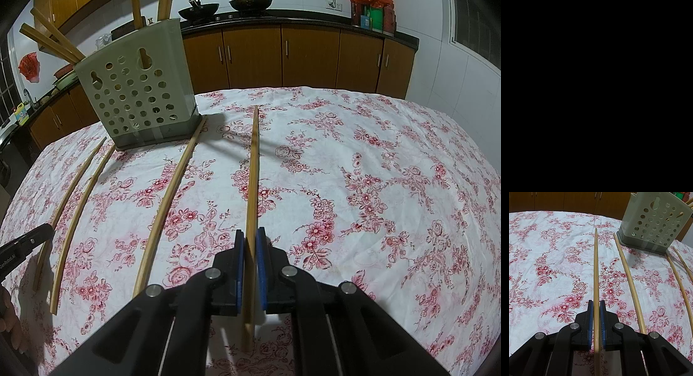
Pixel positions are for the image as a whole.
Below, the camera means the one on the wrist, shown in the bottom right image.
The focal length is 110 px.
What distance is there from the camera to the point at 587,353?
0.330ft

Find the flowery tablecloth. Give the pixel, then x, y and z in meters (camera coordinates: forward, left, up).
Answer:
(522,266), at (0.137, 0.115, 0.024)

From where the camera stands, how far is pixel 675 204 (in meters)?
0.135

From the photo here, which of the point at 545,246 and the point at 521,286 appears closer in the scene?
the point at 521,286

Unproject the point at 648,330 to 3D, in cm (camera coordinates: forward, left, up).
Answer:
(13.1, -6.2, -6.1)

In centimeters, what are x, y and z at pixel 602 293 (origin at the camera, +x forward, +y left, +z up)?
(14.7, -0.1, -1.2)

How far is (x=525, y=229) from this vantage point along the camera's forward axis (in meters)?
0.187

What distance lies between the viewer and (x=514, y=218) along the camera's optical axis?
207 millimetres

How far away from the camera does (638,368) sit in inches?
1.70

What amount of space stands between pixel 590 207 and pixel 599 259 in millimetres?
1252

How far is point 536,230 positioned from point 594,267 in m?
0.154

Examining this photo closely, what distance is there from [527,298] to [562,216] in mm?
237

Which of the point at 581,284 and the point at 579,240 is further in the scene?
the point at 579,240

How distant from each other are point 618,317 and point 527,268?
14.1 cm

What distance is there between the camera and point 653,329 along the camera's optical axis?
132 mm

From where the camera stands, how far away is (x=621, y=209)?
3.724ft

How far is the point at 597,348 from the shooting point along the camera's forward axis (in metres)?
0.106

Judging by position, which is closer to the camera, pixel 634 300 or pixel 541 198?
pixel 634 300
